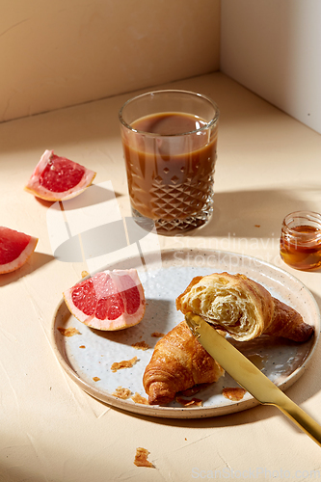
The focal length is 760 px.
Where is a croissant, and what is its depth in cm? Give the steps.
Pixel: (242, 307)
Edges: (185, 289), (312, 332)
Size in the image = √((312 − 185)² + (332 − 289)²) = 134 px
True size ≈ 9.8 cm
Depth = focal length × true size ÷ size in the image = 760 × 9.8 ÷ 134 = 55.6 cm
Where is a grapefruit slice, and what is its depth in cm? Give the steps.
Pixel: (108, 300)
Edges: (66, 303), (144, 297)
Size in the image = √((144 − 66)² + (303 − 297)²) = 78 px
True size ≈ 6.2 cm
Depth = focal length × true size ÷ size in the image = 760 × 6.2 ÷ 78 = 60.4 cm
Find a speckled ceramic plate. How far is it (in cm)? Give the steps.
Pixel: (164, 317)
Edges: (56, 354), (318, 309)
Size in the image = √((318 − 56)² + (354 − 309)²) = 266 px
True size ≈ 20.6 cm
Depth = focal length × true size ÷ size in the image = 760 × 20.6 ÷ 266 = 58.9 cm
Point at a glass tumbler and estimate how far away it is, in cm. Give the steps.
Pixel: (171, 159)
Edges: (167, 90), (173, 232)
Size in the image = √((173 − 167)² + (232 − 90)²) = 142 px
True size ≈ 13.0 cm
Depth = focal length × true size ÷ size in the image = 760 × 13.0 ÷ 142 = 69.6 cm
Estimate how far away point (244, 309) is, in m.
0.55
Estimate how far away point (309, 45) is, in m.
0.84
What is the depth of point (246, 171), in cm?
80.8
